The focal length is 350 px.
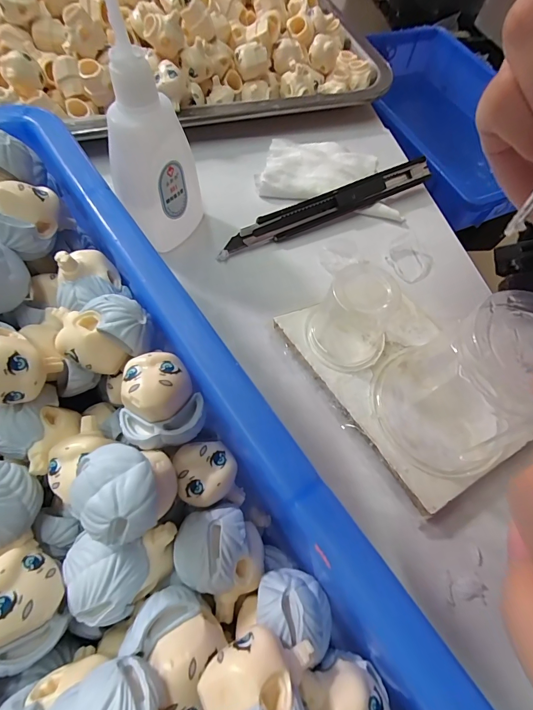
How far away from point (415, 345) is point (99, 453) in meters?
0.144

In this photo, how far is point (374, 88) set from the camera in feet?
0.847

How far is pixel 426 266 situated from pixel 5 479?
0.216m

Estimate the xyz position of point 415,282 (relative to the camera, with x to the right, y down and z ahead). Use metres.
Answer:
(0.086, -0.042, 0.199)

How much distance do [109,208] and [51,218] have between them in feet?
0.067

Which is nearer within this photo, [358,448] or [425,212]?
[358,448]

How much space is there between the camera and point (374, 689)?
0.263 ft

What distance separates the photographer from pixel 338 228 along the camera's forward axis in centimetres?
21.5

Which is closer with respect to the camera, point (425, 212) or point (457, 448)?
point (457, 448)

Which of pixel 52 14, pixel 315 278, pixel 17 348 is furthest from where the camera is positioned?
pixel 52 14

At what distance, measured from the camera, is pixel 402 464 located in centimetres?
14.2

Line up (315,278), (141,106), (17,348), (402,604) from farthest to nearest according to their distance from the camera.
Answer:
(315,278) > (141,106) > (17,348) > (402,604)

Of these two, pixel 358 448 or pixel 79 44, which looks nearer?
pixel 358 448

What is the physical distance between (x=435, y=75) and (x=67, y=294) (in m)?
0.784

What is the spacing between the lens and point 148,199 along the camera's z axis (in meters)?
0.167

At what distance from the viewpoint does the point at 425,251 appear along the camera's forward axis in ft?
0.690

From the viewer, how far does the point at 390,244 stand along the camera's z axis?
0.210 metres

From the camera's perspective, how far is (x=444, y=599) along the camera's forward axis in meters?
0.130

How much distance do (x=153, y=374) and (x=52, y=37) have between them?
10.09 inches

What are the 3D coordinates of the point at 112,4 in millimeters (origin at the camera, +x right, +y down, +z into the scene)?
(-51, -117, 119)

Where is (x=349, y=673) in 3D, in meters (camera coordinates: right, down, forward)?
(0.020, 0.076, 0.082)

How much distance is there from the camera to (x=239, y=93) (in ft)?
0.818

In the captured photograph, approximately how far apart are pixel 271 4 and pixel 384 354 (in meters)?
0.281
